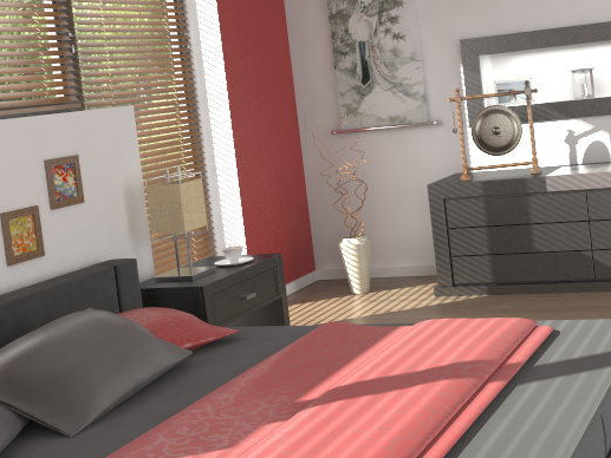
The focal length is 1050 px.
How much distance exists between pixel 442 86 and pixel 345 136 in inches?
27.3

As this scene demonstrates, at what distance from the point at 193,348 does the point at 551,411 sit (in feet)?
5.00

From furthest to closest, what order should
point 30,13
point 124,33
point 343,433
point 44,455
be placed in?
1. point 124,33
2. point 30,13
3. point 44,455
4. point 343,433

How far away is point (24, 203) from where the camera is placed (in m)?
4.17

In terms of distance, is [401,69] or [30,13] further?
[401,69]

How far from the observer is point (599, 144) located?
18.6 feet

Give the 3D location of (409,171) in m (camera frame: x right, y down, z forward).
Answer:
(0.62, -0.34, 6.20)

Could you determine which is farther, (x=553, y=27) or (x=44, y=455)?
(x=553, y=27)

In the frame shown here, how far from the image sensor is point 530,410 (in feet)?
8.80

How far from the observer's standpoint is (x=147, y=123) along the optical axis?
5483 mm

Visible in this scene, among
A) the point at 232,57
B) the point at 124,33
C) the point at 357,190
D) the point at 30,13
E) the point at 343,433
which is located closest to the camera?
the point at 343,433

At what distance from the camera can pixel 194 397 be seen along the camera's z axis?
324 centimetres

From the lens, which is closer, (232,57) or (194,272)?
(194,272)

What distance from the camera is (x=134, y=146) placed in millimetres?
4804

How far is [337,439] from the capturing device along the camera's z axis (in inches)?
99.5

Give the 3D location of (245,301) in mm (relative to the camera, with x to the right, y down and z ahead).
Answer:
(-263, 319, 4755)

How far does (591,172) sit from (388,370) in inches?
99.5

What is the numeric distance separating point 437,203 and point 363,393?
9.25ft

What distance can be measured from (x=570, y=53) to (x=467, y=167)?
98 centimetres

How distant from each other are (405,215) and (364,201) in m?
0.28

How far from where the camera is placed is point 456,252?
5.56 m

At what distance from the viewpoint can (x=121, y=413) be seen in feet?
10.4

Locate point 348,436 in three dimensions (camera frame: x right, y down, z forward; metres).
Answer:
(0.10, 0.49, 2.54)
